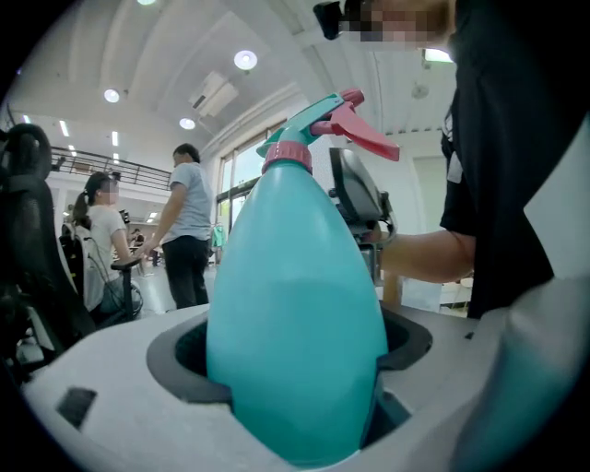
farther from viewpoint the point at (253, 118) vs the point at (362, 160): the point at (253, 118)
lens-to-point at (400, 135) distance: 5.8 feet
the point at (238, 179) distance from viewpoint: 14.3 feet
